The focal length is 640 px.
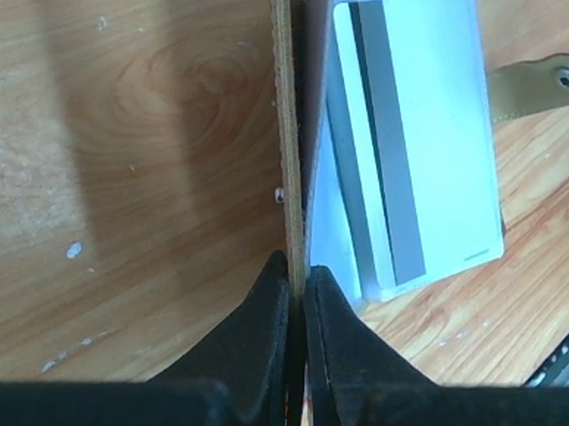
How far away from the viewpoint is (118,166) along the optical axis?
0.510 ft

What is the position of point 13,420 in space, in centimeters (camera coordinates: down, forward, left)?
(1.1, 3.3, 1.4)

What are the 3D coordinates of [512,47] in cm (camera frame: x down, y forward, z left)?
(-6.9, 26.0, -9.6)

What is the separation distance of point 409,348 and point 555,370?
0.354 feet

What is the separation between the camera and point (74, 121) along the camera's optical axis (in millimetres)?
148

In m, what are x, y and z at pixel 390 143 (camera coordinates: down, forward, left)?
(-0.021, 0.189, -0.032)

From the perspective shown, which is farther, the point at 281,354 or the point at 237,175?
the point at 237,175

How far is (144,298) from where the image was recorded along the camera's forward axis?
0.161m

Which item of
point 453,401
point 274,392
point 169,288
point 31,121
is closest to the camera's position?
point 453,401

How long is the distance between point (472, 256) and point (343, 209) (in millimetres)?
55

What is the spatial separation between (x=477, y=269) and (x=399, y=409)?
0.228 m

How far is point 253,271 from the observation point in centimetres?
18.1

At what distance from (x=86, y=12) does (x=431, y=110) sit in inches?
4.14

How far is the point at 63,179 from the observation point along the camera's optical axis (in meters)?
0.147

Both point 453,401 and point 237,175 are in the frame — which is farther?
point 237,175

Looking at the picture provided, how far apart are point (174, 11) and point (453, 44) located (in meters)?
0.090

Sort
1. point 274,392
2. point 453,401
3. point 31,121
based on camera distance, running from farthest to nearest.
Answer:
point 31,121
point 274,392
point 453,401

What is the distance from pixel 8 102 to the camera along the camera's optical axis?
139 mm

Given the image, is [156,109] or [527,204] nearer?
[156,109]

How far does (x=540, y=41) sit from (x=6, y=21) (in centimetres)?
22.4

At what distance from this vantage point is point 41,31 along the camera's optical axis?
143mm

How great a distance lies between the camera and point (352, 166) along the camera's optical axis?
7.16 inches

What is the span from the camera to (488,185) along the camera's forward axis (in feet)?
0.704
